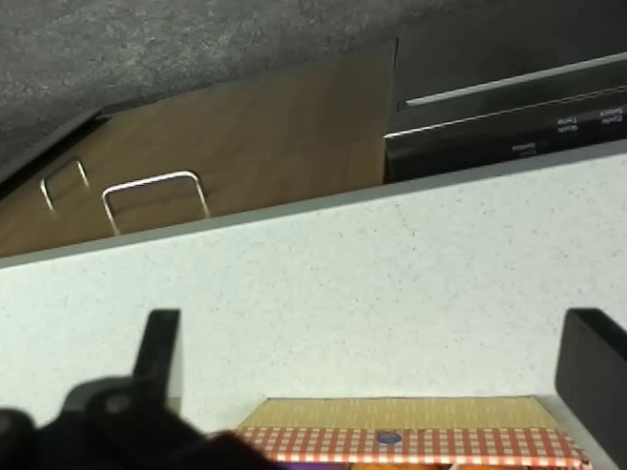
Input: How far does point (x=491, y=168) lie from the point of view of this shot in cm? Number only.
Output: 53.9
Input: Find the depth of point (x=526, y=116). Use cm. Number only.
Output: 58.3
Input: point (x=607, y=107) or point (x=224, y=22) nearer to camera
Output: point (x=607, y=107)
